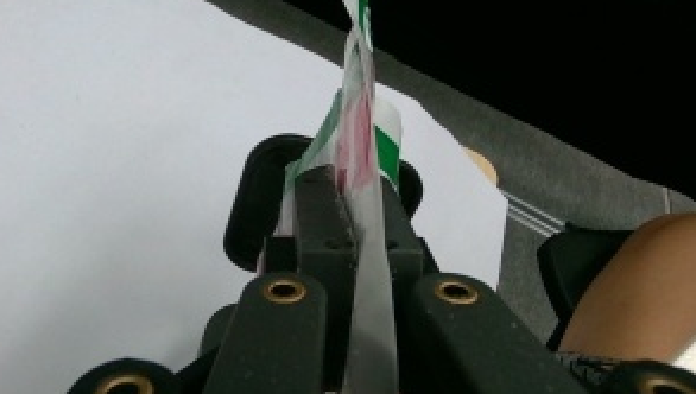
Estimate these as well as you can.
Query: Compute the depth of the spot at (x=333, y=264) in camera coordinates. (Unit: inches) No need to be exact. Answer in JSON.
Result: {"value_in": 3}
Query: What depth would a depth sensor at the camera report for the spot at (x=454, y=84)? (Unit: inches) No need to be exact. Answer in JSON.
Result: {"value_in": 60}
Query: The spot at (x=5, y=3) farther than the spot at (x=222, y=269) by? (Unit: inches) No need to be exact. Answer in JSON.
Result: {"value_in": 3}
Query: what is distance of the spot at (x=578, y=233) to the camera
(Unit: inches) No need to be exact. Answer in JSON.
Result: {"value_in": 18}
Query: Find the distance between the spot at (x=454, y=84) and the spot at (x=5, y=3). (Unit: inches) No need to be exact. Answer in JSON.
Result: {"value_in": 51}
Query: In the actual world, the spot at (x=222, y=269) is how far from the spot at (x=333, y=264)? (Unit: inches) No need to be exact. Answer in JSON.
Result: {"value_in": 10}
